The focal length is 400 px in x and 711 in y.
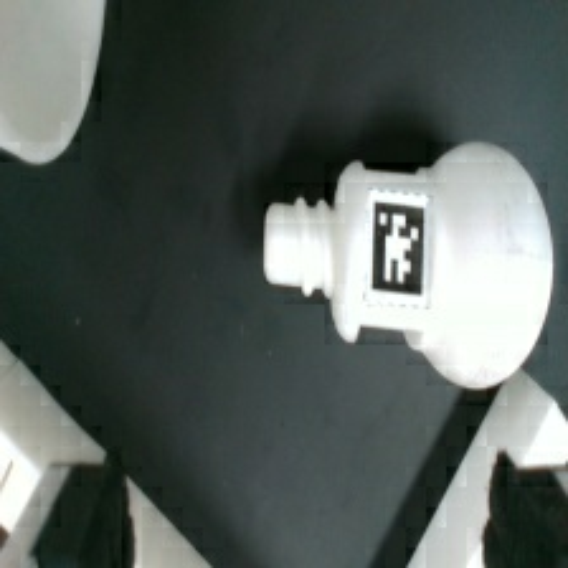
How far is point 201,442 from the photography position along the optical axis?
206 millimetres

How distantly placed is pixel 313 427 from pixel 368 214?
8.1 cm

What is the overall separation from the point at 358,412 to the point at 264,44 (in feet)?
0.385

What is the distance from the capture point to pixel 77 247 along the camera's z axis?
183 mm

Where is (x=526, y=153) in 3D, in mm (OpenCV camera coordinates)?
(124, -37, 209)

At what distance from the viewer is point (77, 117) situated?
153 mm

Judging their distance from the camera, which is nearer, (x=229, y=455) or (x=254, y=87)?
(x=254, y=87)

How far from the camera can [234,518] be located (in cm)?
21.6

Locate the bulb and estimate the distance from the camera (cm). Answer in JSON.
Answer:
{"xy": [419, 254], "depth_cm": 16.2}

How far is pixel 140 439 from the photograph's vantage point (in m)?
0.201

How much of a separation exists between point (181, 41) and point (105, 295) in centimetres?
7.5

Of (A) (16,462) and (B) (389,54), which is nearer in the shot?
(A) (16,462)

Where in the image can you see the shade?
(46, 77)

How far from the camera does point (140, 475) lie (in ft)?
0.667

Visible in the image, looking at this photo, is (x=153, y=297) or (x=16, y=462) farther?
(x=153, y=297)

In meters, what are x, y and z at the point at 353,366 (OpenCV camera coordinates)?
(0.035, 0.026, 0.213)

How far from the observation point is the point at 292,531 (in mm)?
222

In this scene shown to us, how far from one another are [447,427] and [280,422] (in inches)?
3.76

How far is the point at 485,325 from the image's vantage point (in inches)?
6.26
